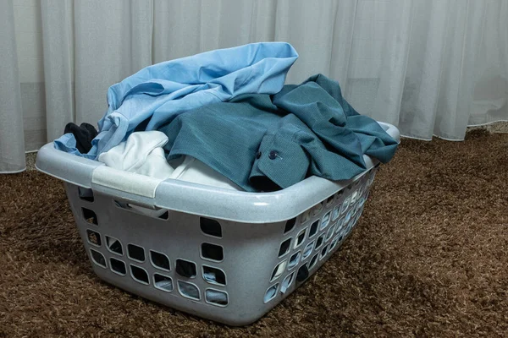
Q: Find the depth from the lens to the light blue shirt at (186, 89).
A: ~57.6 in
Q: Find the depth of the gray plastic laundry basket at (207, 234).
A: ~49.7 in
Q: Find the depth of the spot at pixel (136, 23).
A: ~78.0 in
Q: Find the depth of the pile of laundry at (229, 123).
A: ~53.6 in
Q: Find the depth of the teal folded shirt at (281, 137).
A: ~52.4 in
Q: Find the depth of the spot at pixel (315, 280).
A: ~58.2 in
